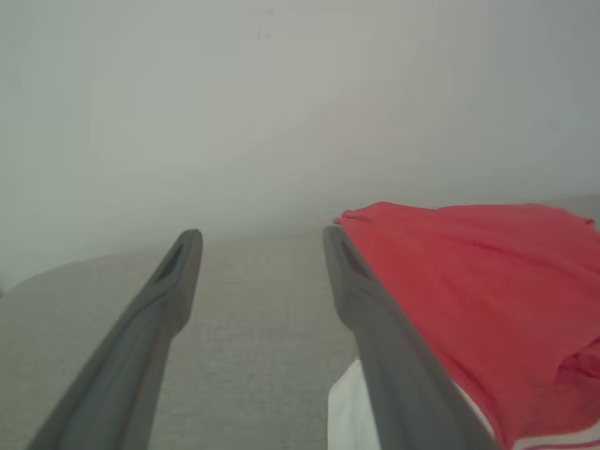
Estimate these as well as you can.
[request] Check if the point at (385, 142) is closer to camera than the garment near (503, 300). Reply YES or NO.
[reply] NO.
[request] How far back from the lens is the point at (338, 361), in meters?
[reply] Around 0.259 meters.
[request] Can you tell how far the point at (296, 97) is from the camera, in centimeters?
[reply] Around 50.5 centimeters.
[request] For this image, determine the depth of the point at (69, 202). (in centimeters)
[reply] Around 53.6 centimeters.
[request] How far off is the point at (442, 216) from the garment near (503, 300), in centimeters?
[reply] Around 17.8 centimeters.
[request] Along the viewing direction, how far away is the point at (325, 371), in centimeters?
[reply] Around 25.2 centimeters.
